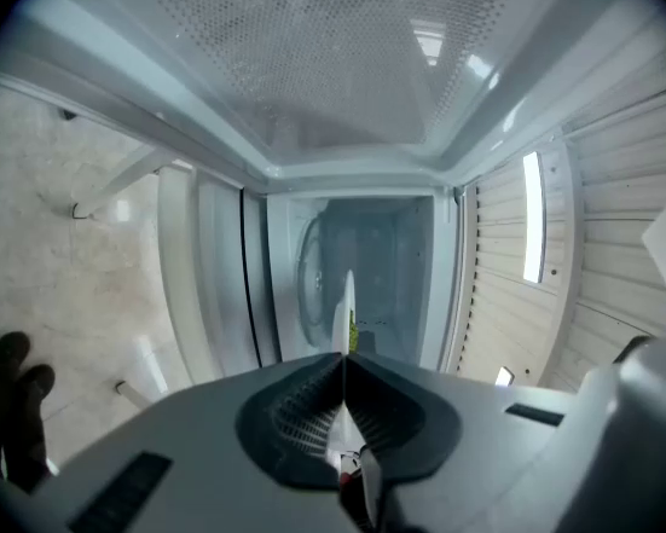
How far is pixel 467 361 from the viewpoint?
2.37 meters

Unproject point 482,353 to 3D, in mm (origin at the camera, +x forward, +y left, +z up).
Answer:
(2021, -2152, -1279)

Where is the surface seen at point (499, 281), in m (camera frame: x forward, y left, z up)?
(1.850, -2.166, -0.199)

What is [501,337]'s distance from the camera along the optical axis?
1.71 meters

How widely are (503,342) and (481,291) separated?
82.8 centimetres

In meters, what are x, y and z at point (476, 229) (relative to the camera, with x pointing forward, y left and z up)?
(2.379, -2.271, 0.592)

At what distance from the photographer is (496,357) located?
1.73 metres

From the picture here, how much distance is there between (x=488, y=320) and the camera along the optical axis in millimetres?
2001

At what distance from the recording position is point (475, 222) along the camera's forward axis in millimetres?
2368

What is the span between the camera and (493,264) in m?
1.99

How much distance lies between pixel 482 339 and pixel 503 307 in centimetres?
63.5

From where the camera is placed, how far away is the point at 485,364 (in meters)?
1.92

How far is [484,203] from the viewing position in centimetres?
214.6

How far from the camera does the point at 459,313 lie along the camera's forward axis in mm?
2610
